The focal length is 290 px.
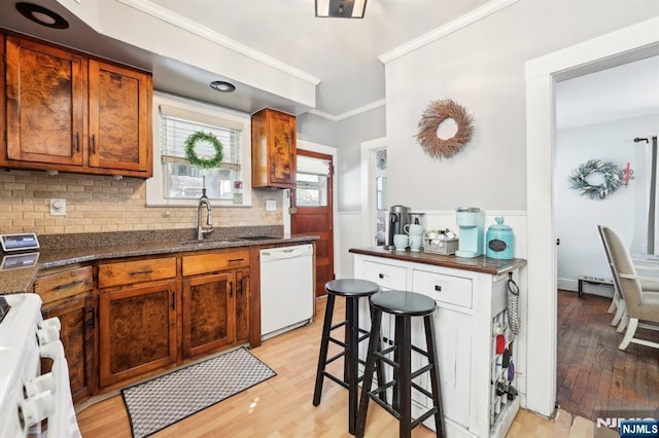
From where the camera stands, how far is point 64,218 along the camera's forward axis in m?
2.12

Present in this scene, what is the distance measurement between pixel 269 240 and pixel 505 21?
2443 mm

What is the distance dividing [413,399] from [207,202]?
230 cm

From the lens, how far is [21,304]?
0.72 m

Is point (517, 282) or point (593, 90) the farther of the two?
point (593, 90)

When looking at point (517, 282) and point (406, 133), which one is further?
point (406, 133)

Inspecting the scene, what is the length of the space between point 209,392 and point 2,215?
1.81 m

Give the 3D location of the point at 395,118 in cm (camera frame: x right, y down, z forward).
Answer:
(57, -87, 248)

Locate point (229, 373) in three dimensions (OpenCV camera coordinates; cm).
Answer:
(-75, 116, 215)

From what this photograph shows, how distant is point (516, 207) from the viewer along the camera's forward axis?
1837mm

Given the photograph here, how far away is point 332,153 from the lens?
13.6 feet

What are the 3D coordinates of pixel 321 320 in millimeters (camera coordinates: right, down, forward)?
(-86, 1133, 3205)

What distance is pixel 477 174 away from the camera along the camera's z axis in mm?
2018

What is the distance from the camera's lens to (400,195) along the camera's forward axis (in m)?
2.47

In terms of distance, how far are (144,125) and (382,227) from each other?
3.58 m

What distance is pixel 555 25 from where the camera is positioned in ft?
5.58

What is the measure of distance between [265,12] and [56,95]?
1.50m

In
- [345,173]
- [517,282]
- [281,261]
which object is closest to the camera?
[517,282]

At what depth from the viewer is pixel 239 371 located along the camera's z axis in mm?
2172

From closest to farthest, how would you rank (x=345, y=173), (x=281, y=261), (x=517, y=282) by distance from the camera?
(x=517, y=282) → (x=281, y=261) → (x=345, y=173)

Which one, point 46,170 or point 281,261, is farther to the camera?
point 281,261

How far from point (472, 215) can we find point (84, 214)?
2780mm

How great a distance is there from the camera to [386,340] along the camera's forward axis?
187cm
